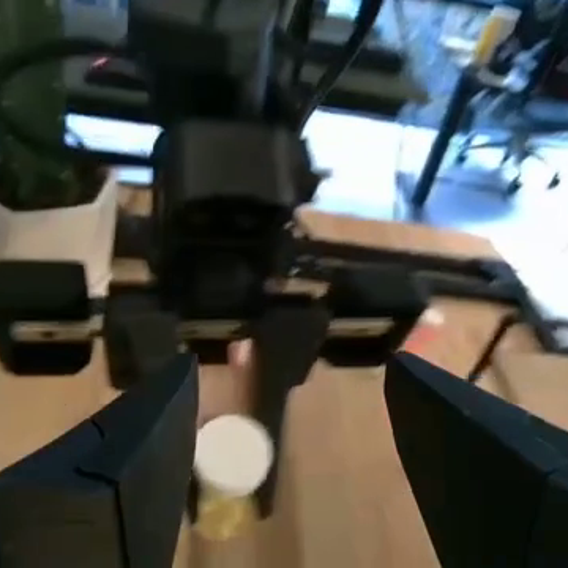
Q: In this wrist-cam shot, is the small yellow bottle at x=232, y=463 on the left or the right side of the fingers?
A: Left.
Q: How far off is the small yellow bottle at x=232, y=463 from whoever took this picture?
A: 16.7 cm.
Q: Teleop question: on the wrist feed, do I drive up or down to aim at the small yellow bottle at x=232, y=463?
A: Down.
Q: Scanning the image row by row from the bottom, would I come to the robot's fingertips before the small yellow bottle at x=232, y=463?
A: No.
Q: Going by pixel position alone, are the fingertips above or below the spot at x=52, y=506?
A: Above.
